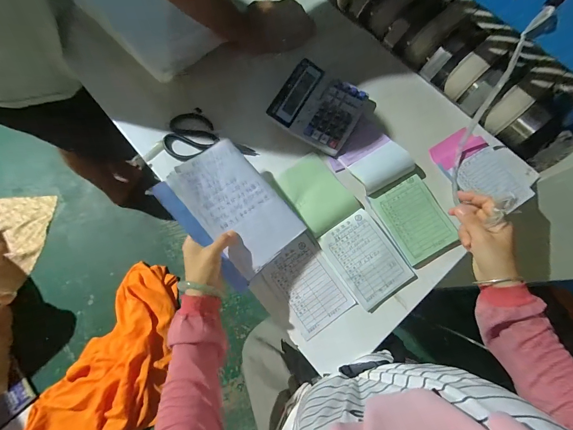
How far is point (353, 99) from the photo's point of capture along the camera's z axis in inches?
22.24

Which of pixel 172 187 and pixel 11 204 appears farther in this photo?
pixel 11 204

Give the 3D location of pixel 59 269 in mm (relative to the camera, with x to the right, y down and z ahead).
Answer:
(-1059, 253, 1307)

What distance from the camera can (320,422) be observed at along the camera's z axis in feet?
0.846

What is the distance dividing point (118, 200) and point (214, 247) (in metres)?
1.193

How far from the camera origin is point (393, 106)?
58.4 cm

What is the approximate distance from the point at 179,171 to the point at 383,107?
428 mm

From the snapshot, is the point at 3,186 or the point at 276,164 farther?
the point at 3,186

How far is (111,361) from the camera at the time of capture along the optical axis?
3.871ft

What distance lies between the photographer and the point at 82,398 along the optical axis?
1137 mm

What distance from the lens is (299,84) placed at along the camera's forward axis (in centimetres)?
56.1

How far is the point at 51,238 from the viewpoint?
1.343 m

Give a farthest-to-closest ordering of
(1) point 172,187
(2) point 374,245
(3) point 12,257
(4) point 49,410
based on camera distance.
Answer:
(3) point 12,257, (4) point 49,410, (2) point 374,245, (1) point 172,187

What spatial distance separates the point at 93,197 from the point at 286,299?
1358 mm

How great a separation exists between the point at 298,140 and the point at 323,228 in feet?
0.588

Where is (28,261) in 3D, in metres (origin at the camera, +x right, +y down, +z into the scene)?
(-1.204, 0.218, 1.306)

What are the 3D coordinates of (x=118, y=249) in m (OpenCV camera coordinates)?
(-0.818, 0.166, 1.363)

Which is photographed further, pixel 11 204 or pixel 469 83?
pixel 11 204

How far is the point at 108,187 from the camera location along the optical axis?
4.193ft

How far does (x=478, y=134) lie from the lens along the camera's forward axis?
55.3 centimetres

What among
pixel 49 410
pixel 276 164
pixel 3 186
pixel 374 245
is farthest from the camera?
pixel 3 186

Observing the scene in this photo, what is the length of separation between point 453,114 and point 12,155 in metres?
2.014

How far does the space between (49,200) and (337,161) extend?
1.525m
